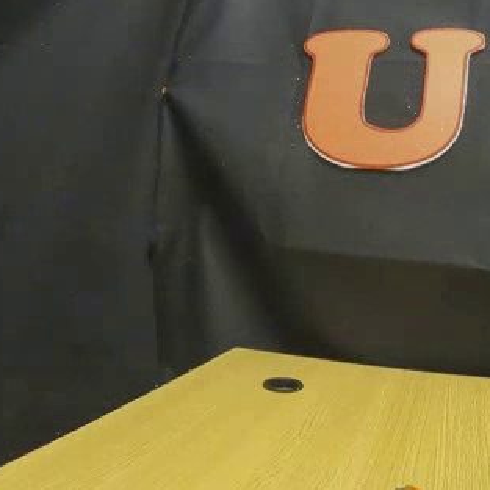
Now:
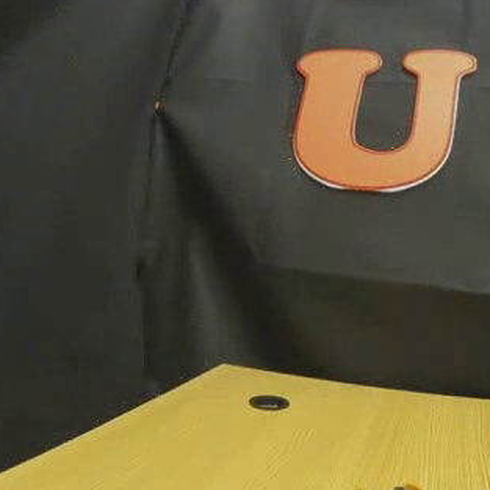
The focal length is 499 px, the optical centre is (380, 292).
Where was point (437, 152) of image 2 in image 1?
[448, 130]
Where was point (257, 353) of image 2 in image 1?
[270, 334]
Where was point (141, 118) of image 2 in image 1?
[148, 103]
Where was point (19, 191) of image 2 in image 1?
[26, 180]
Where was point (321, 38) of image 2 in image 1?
[327, 19]
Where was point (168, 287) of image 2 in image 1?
[179, 271]
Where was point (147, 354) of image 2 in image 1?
[160, 338]
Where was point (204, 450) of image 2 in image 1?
[217, 433]
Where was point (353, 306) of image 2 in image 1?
[366, 286]
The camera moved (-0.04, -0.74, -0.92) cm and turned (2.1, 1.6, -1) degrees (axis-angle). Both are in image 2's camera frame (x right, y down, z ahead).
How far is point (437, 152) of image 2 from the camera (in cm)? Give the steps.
Match in image 1: (448, 130)
Lens distortion: too large to triangulate
Depth ≈ 77.1 cm
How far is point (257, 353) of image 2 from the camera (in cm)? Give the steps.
Match in image 1: (270, 334)
Lens distortion: too large to triangulate
Depth ≈ 85.9 cm
